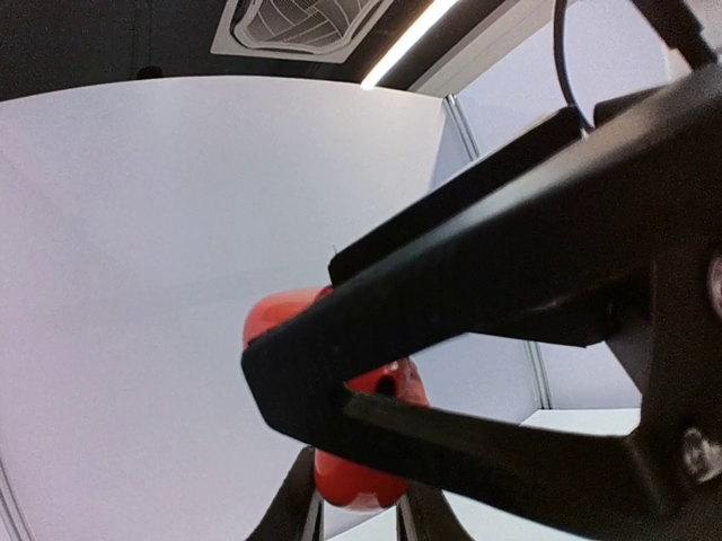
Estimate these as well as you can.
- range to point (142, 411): 508mm
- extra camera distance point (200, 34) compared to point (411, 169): 930mm
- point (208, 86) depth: 685mm
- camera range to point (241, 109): 715mm
